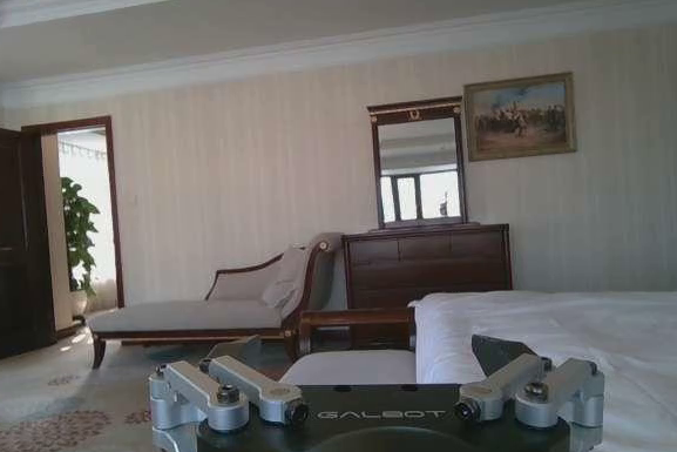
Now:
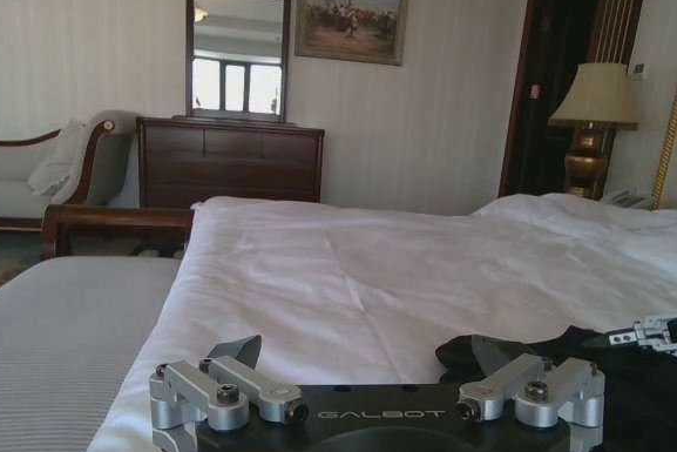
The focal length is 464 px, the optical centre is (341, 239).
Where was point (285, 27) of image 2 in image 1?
[458, 140]
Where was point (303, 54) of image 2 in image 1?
[477, 159]
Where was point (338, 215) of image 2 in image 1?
[551, 299]
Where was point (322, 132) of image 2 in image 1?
[506, 226]
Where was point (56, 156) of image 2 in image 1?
[282, 275]
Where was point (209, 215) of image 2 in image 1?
[433, 309]
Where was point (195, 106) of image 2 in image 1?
[386, 219]
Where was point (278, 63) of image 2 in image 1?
[455, 172]
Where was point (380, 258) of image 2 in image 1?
[612, 331]
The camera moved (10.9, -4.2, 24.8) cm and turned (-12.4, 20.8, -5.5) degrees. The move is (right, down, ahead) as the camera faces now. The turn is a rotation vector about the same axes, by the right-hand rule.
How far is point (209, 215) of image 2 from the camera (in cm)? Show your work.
Same point in image 1: (433, 309)
Lens distortion: small
With the camera's turn undone = (433, 309) rotated by (12.4, -20.8, 5.5) degrees = (260, 207)
Shift in x = 260 - 209 = 51 px
Pixels from centre = 260 - 341 = -81 px
Depth = (focal length * move right - pixels from centre * move ahead) / shift = (464 * 10.9 - (-81) * 24.8) / 51 = (5057.6 - (-2008.8)) / 51 = 7066.4 / 51 = 138.6 cm
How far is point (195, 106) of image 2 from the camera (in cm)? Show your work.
Same point in image 1: (386, 219)
Lens distortion: small
With the camera's turn undone = (386, 219) rotated by (12.4, -20.8, 5.5) degrees = (220, 109)
Shift in x = 220 - 195 = 25 px
Pixels from centre = 220 - 341 = -121 px
Depth = (focal length * move right - pixels from centre * move ahead) / shift = (464 * 10.9 - (-121) * 24.8) / 25 = (5057.6 - (-3000.8)) / 25 = 8058.4 / 25 = 322.3 cm
